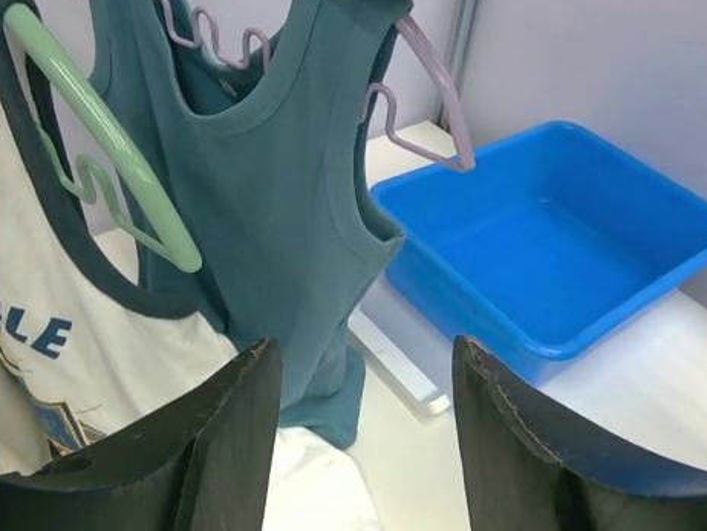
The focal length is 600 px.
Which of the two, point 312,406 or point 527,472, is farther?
point 312,406

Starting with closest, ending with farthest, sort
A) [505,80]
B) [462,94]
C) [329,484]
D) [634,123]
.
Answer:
[329,484] → [634,123] → [505,80] → [462,94]

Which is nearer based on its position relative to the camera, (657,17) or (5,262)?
(5,262)

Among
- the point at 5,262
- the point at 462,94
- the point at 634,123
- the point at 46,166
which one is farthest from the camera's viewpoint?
the point at 462,94

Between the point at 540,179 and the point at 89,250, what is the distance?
0.74m

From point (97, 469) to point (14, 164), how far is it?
0.28 meters

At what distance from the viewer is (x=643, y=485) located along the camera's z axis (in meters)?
0.06

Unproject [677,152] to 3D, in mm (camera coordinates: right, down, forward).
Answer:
(436, -152, 796)

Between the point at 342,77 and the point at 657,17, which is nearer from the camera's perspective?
the point at 342,77

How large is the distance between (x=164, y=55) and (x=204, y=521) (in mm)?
402

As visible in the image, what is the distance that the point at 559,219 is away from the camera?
0.91m

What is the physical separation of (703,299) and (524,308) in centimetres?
28.6

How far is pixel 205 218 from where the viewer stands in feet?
1.58

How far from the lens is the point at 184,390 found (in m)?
0.44

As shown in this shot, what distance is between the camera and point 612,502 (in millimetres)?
50

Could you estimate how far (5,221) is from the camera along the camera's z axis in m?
0.32

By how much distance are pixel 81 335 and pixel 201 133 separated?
0.526 ft

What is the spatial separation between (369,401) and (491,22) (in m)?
0.66

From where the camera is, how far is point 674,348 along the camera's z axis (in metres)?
0.75

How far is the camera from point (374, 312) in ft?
2.44

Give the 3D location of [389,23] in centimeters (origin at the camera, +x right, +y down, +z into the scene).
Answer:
(1.8, -12.3, 30.4)

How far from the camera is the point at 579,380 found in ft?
2.28

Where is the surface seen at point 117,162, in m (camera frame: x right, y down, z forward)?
(-0.092, -0.040, 0.235)
